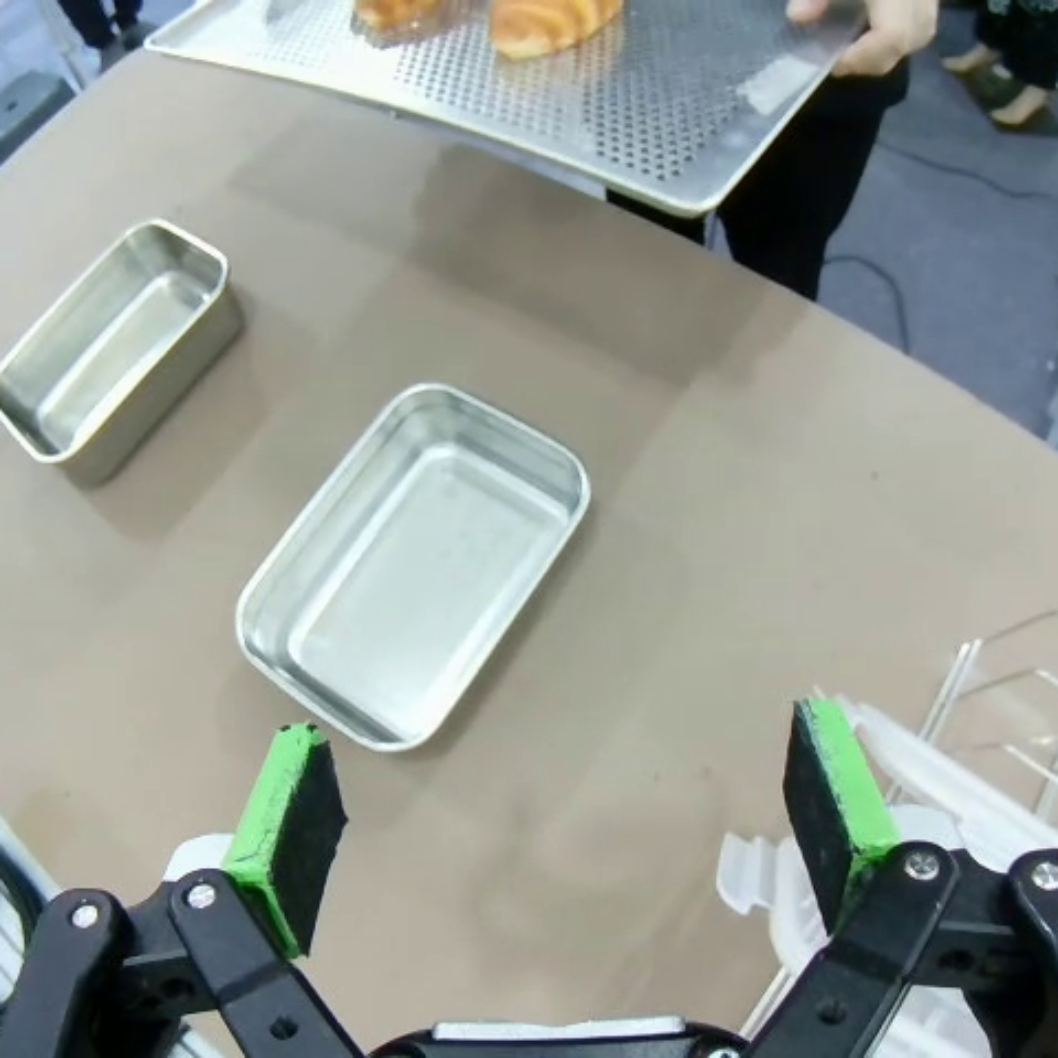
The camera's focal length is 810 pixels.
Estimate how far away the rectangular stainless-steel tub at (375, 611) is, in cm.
44.3
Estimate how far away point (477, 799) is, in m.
0.411
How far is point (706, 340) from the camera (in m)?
0.505
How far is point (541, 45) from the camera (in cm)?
37.0
